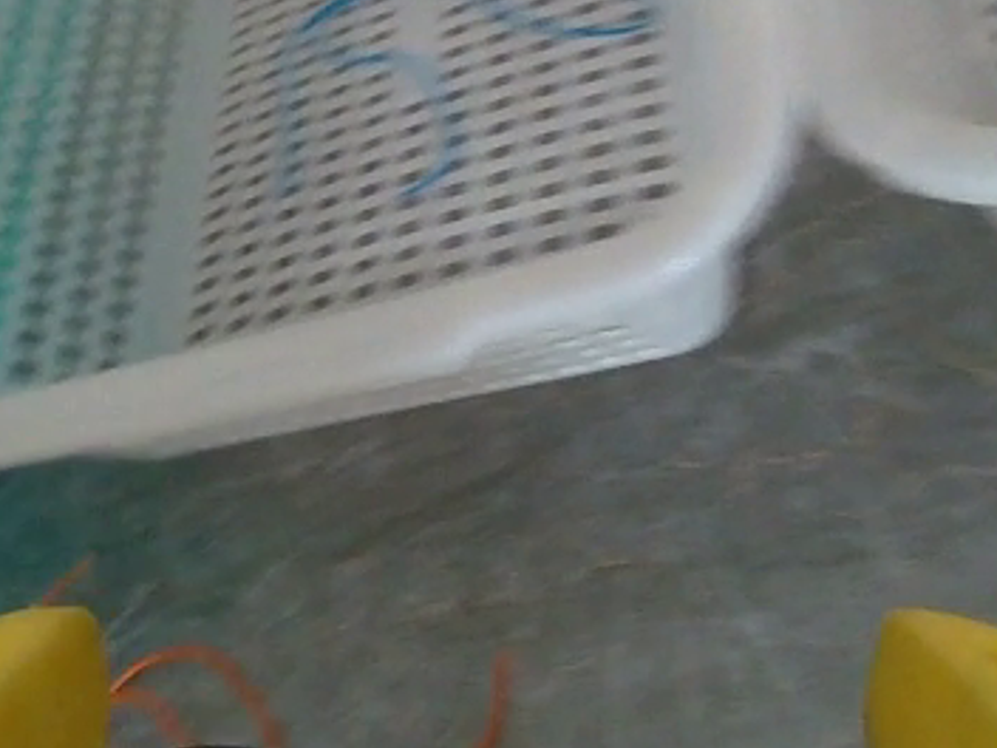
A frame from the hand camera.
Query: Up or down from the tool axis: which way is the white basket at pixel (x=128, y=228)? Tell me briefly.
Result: Move down.
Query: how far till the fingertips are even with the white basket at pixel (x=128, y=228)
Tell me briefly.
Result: 277 mm.
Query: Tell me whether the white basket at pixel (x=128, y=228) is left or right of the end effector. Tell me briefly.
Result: Going by the photo, left.
